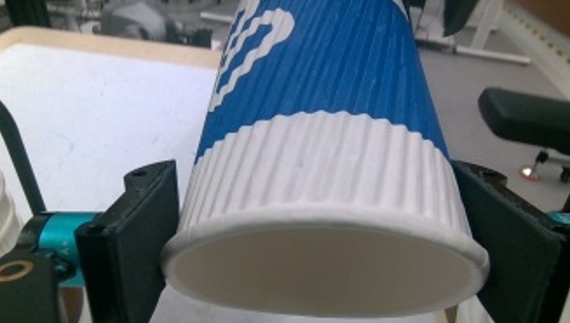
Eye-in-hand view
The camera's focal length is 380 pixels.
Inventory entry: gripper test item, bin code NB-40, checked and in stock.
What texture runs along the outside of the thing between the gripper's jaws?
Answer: Its outside is covered in ridges that run along its length.
Need depth of pixel <283, 102> from the camera. Use inches.
Answer: 3.1 inches from the camera.
Please determine whether pixel <65, 227> is closer to the camera than pixel <215, 308>. (yes/no)
Answer: yes
What's the camera's distance to the spot at <325, 145>? Use inches.
Answer: I'd estimate 2.8 inches.
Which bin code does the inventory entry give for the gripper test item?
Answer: The bin code given is NB-40.
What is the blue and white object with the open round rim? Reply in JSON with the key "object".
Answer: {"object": "paper cup"}
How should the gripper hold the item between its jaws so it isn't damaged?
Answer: Gently, without squeezing hard.
